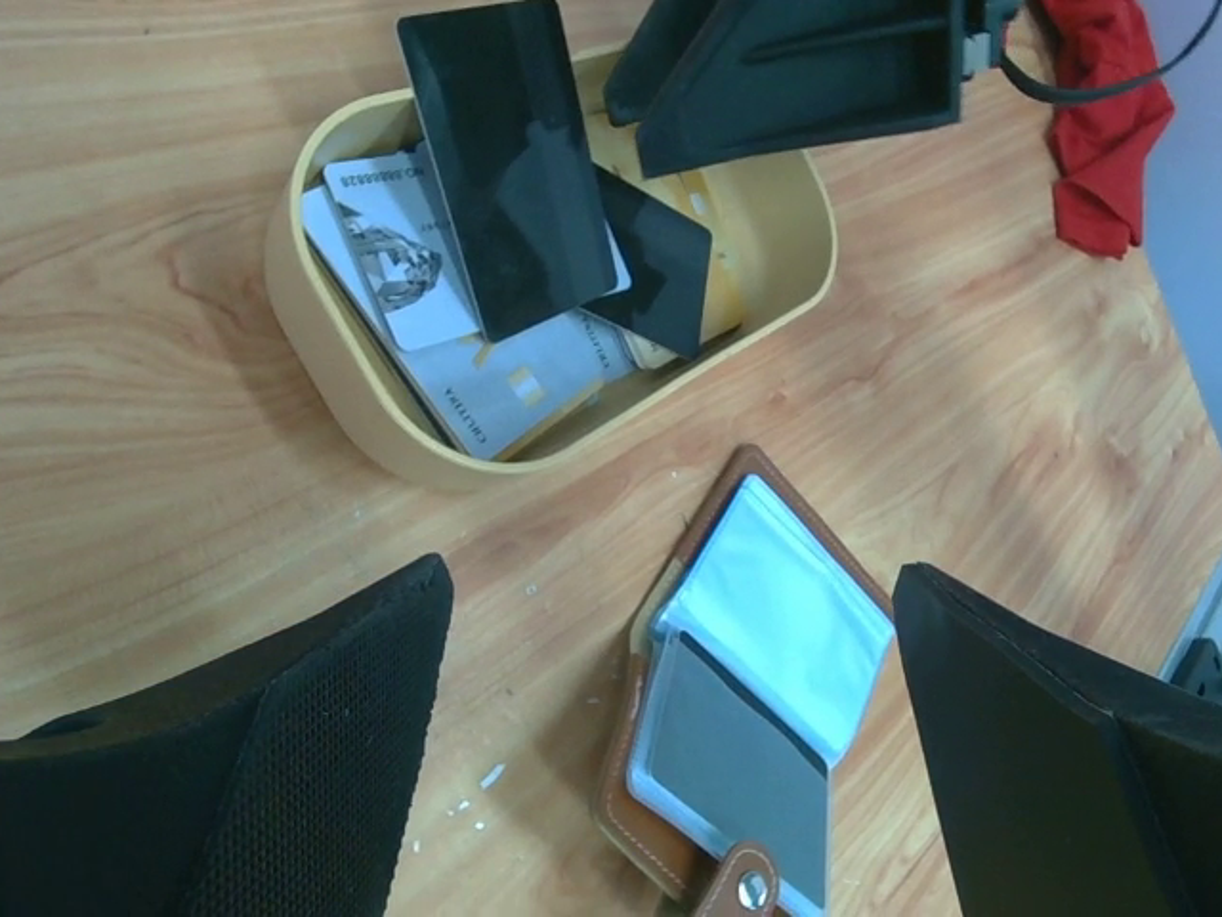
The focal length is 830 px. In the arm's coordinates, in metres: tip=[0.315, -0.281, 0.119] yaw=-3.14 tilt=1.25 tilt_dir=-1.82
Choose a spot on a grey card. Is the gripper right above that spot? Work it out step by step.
Grey card: pixel (726, 774)
Where the gripper would land: (447, 617)
Offset right in the image ≈ 0.082 m
Offset up in the image ≈ -0.042 m
Image right, in the arm's axes = (cos(yaw), sin(yaw)) = (cos(-3.14), sin(-3.14)) = (-1.000, -0.002)
Image up, in the arm's axes = (-sin(yaw), cos(yaw)) = (0.002, -1.000)
Move = offset right × image right + offset up × image up = 0.082 × (-1.000, -0.002) + (-0.042) × (0.002, -1.000) = (-0.082, 0.042) m
Goal = tip + move = (0.315, -0.281) + (-0.082, 0.042) = (0.233, -0.239) m
Distance to move = √((-0.082)² + 0.042²) = 0.092 m
Lined up (within 0.02 m)? 0.092 ≥ 0.02, so no
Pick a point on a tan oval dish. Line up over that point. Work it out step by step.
Tan oval dish: pixel (772, 220)
Where the gripper would land: (447, 617)
Offset right in the image ≈ 0.101 m
Offset up in the image ≈ 0.156 m
Image right, in the arm's axes = (cos(yaw), sin(yaw)) = (cos(-3.14), sin(-3.14)) = (-1.000, -0.002)
Image up, in the arm's axes = (-sin(yaw), cos(yaw)) = (0.002, -1.000)
Move = offset right × image right + offset up × image up = 0.101 × (-1.000, -0.002) + 0.156 × (0.002, -1.000) = (-0.101, -0.156) m
Goal = tip + move = (0.315, -0.281) + (-0.101, -0.156) = (0.214, -0.437) m
Distance to move = √((-0.101)² + (-0.156)²) = 0.186 m
Lined up before moving (within 0.02 m)? 0.186 ≥ 0.02, so no
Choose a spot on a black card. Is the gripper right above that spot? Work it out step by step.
Black card: pixel (485, 52)
Where the gripper would land: (447, 617)
Offset right in the image ≈ -0.026 m (as if seen from straight overhead; perspective puts the point's pixel right of the landing spot)
Offset up in the image ≈ 0.143 m
Image right, in the arm's axes = (cos(yaw), sin(yaw)) = (cos(-3.14), sin(-3.14)) = (-1.000, -0.002)
Image up, in the arm's axes = (-sin(yaw), cos(yaw)) = (0.002, -1.000)
Move = offset right × image right + offset up × image up = -0.026 × (-1.000, -0.002) + 0.143 × (0.002, -1.000) = (0.026, -0.143) m
Goal = tip + move = (0.315, -0.281) + (0.026, -0.143) = (0.341, -0.424) m
Distance to move = √(0.026² + (-0.143)²) = 0.145 m
Lined up (within 0.02 m)? 0.145 ≥ 0.02, so no
